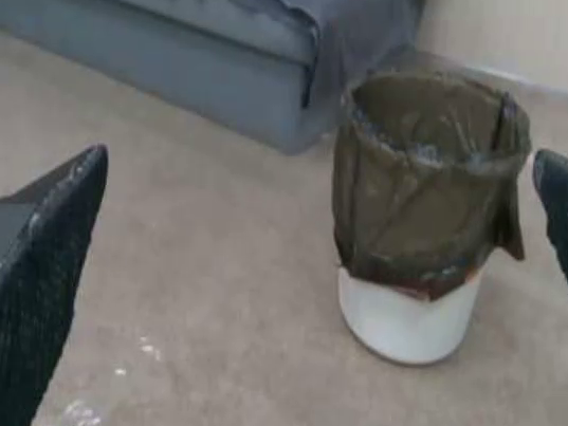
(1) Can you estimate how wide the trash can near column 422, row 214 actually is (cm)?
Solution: Approximately 23.9 cm
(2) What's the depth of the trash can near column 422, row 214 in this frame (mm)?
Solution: Approximately 621 mm
